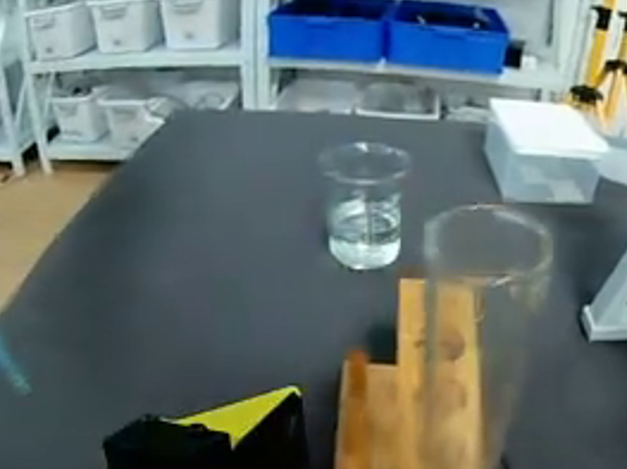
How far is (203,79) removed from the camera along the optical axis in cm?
214.3

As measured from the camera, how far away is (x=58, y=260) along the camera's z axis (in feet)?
1.402

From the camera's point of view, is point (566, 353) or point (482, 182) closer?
point (566, 353)

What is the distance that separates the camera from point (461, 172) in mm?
530

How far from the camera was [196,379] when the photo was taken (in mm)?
318

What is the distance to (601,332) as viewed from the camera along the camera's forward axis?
30.9 cm

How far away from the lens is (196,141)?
620mm

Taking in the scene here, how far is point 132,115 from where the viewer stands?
1996 millimetres

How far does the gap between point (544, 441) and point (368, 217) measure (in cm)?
20.2

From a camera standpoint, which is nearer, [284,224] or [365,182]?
[365,182]

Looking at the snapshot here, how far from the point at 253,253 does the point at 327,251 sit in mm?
63

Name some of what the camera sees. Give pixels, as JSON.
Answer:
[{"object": "clear glass test tube", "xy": [473, 382]}]

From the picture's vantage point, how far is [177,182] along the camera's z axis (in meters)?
0.536

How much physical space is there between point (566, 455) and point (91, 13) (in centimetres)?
231.1

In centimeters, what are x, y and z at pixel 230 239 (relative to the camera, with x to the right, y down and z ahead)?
(-7.5, 0.4, 44.4)

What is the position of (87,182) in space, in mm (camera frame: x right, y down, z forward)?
(-1081, -223, 2176)

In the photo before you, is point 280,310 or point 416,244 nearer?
point 280,310

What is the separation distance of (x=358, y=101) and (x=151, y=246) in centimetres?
170.2
